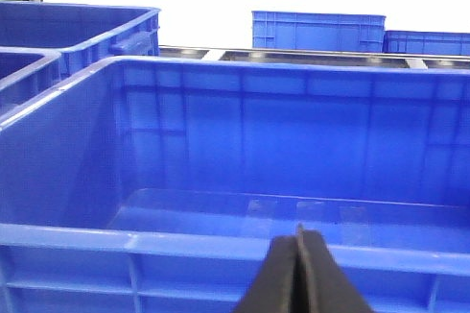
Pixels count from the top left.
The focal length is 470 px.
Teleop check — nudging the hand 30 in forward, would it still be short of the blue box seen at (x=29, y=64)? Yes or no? no
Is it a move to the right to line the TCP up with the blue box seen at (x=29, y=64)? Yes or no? no
